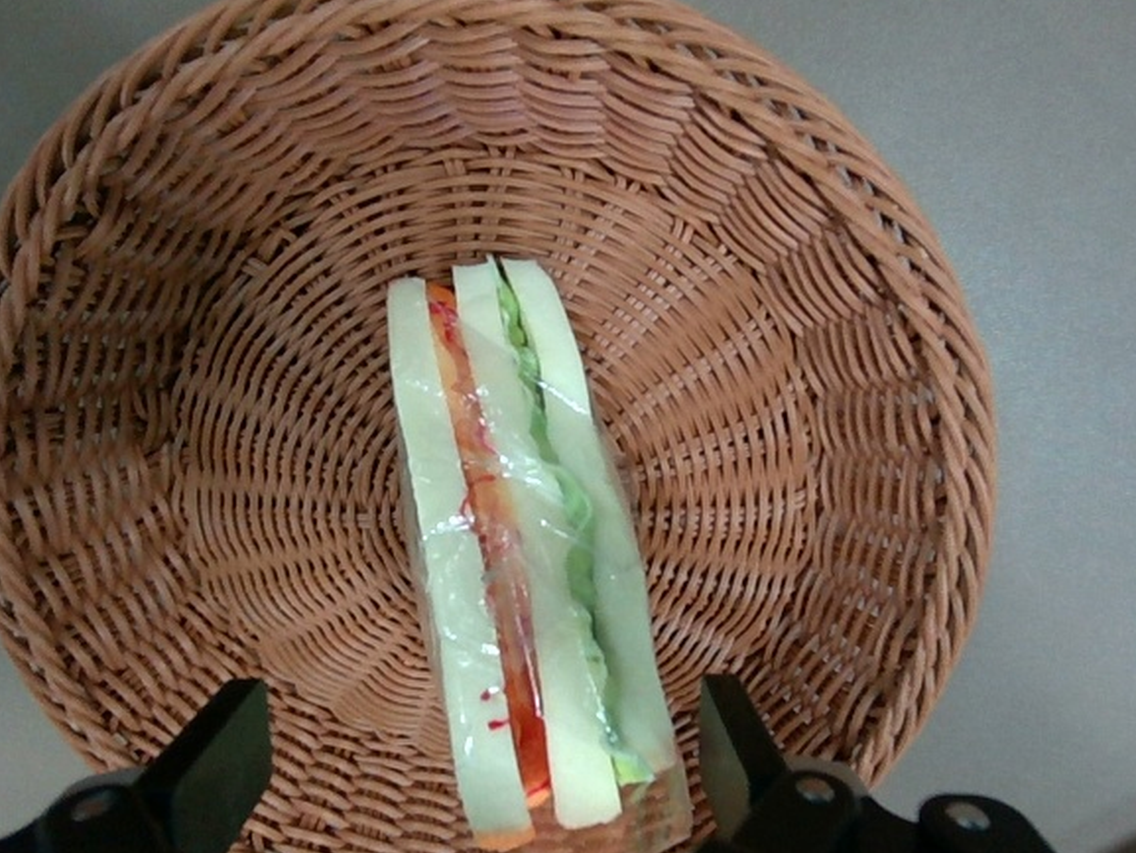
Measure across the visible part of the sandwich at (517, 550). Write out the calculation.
Physical size ≈ 4.9 cm
Edge pixels: (420, 570), (632, 527)
Size in the image = √((632 - 420)² + (570 - 527)²) = 216 px
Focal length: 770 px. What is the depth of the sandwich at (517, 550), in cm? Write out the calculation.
Depth = focal length · physical size / size in the image = 770 · 4.9 / 216 = 17.5 cm
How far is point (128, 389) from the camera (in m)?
0.241
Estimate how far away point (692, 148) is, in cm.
20.0
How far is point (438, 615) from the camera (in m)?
0.161
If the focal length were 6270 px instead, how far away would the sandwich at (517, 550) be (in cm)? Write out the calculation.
Depth = focal length · physical size / size in the image = 6270 · 4.9 / 216 = 142.2 cm
